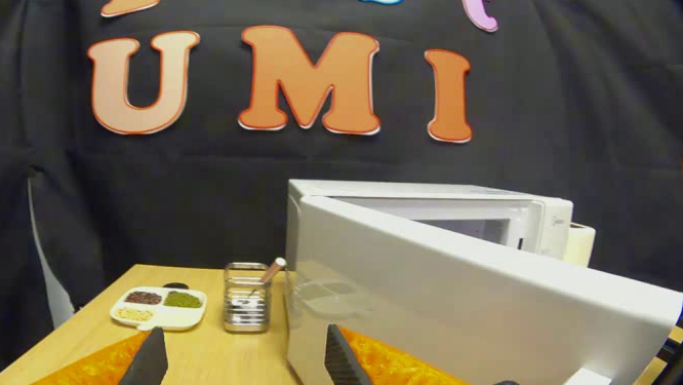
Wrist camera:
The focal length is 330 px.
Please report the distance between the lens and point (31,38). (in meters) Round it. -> roughly 0.57m
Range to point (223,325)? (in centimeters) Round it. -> roughly 48cm
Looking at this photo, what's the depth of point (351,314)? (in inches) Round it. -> roughly 11in
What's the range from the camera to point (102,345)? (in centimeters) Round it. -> roughly 33cm
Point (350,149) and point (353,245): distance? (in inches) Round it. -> roughly 23in
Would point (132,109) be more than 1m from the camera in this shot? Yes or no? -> no
